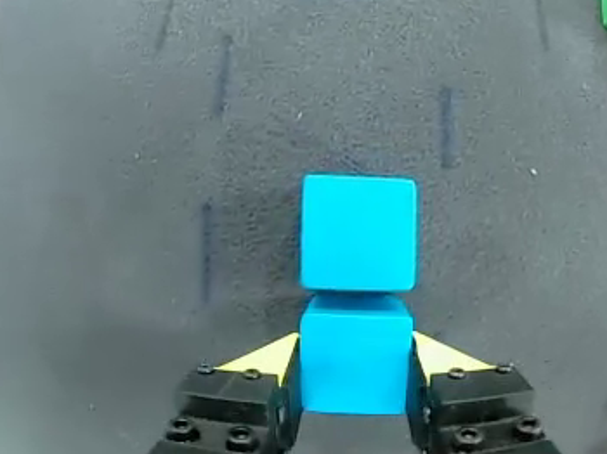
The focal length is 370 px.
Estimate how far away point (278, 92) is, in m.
0.13
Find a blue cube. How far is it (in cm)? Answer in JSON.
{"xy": [358, 219], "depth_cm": 9.4}
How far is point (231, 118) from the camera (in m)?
0.12
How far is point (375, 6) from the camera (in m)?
0.13
